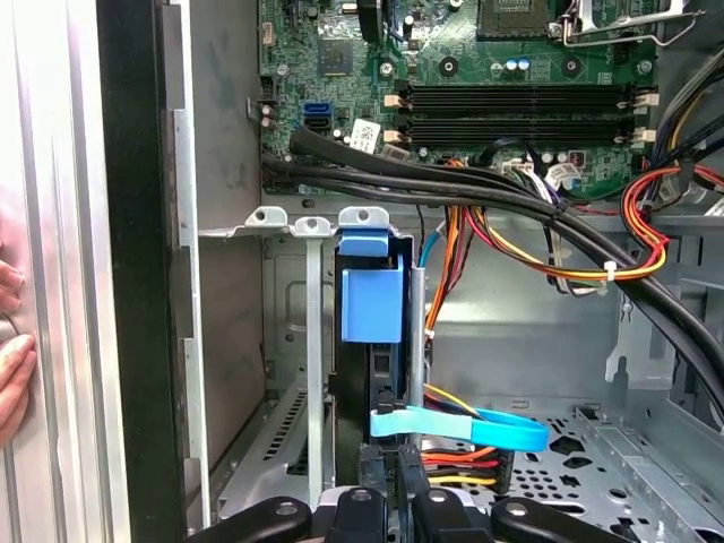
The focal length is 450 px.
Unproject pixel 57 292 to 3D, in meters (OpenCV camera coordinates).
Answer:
(-0.232, 0.012, 0.336)

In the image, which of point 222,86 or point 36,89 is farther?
point 36,89

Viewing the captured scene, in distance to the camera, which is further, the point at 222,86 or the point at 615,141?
the point at 615,141

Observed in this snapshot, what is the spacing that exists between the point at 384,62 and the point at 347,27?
0.032 metres

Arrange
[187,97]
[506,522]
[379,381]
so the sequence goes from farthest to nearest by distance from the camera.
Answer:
1. [379,381]
2. [187,97]
3. [506,522]

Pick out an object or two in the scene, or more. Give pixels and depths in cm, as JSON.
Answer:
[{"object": "disk", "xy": [371, 304], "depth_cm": 16.0}, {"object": "cage", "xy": [283, 226], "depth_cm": 16.0}]

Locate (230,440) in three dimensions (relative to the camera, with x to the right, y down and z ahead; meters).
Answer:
(-0.070, 0.087, 0.235)

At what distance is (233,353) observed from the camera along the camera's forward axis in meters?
0.255

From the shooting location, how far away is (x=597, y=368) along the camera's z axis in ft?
1.034

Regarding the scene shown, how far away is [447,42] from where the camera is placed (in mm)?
277

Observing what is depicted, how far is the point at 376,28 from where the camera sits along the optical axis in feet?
0.777

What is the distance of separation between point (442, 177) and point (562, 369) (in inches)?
7.10

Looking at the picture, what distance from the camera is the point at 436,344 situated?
322 millimetres

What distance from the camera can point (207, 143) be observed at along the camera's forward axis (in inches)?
8.49

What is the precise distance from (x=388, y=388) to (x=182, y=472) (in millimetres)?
80

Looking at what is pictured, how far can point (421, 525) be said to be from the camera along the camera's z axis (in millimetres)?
103

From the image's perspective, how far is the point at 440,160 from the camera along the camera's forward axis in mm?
281

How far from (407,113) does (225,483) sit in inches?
9.03
